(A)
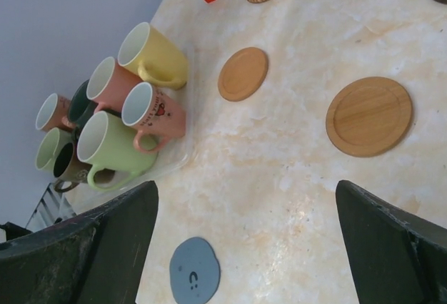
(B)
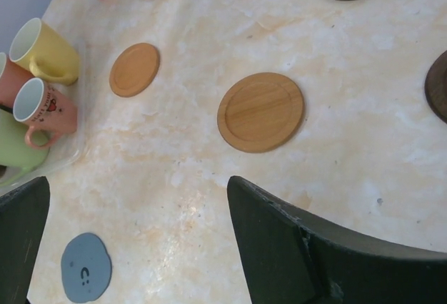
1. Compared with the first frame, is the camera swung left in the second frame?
no
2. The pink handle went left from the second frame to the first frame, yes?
no
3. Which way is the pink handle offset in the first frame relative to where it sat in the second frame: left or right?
right
